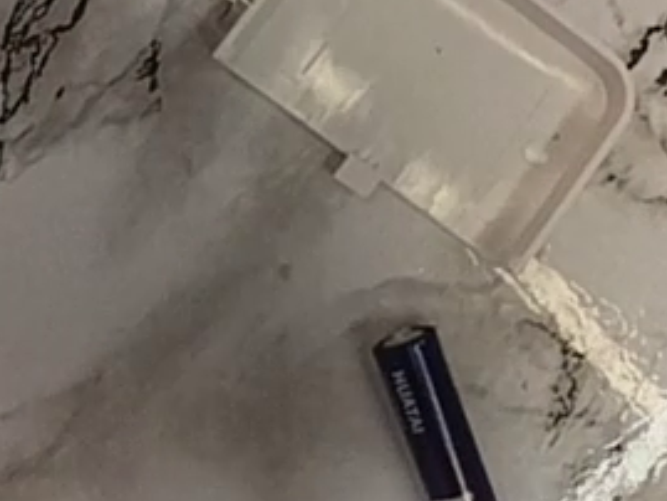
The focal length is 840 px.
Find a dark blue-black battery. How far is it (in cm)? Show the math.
Pixel: (415, 368)
Endpoints: (415, 465), (475, 443)
Size in the image = sqrt((475 - 415)**2 + (465 - 443)**2) = 64 px
Actual size ~ 1.0 cm
Depth = focal length * actual size / size in the image = 840 * 1.0 / 64 = 13.1 cm
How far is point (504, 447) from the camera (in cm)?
13.4
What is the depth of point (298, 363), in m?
0.132
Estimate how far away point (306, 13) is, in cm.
12.8
